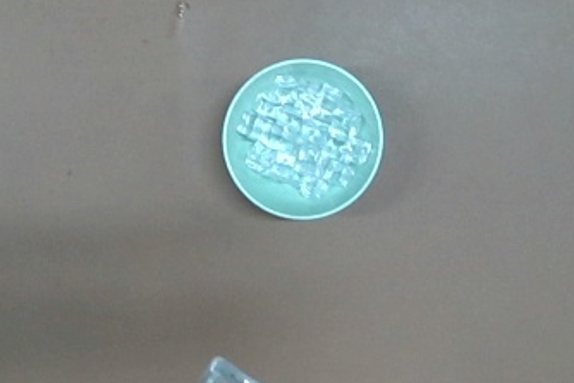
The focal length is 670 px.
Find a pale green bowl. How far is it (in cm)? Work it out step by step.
Pixel: (279, 198)
Endpoints: (246, 196), (359, 83)
Apparent span = √((359 - 246)² + (196 - 83)²) = 160 px
Physical span ≈ 13.6 cm
Distance from the camera = focal length · physical span / apparent span = 670 · 13.6 / 160 = 57.0 cm
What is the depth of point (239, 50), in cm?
60.3
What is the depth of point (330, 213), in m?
0.57
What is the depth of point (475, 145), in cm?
60.4
